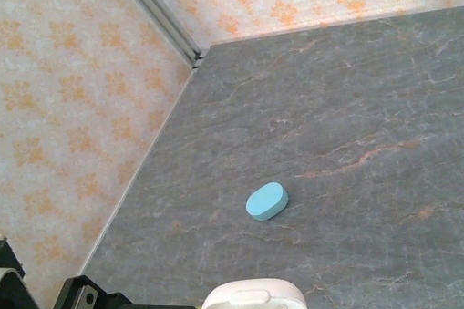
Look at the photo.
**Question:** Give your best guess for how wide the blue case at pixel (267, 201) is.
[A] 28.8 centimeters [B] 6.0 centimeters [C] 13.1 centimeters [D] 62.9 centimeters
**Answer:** B

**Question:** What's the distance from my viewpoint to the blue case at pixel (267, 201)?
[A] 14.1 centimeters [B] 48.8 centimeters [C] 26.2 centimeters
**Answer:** B

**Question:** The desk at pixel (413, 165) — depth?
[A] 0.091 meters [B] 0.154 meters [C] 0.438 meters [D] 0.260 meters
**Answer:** C

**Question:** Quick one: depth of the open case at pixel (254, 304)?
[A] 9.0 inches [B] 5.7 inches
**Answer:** B

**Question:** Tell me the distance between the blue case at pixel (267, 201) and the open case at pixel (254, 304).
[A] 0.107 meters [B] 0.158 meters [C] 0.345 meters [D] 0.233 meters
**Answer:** C

